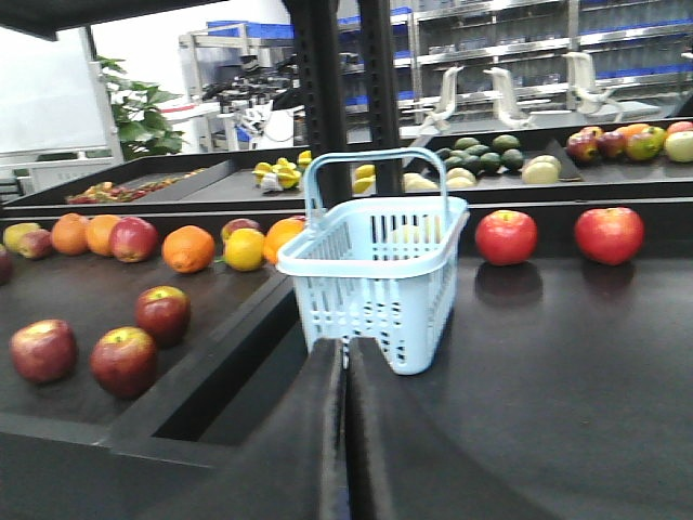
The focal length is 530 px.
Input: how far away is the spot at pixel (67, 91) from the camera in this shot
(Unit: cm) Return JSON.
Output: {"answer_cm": 205.9}
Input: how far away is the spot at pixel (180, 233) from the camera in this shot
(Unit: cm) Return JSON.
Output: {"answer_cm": 103.3}
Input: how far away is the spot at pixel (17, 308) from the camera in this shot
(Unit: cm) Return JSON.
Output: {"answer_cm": 98.3}
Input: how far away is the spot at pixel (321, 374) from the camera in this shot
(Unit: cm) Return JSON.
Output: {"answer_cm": 9.7}
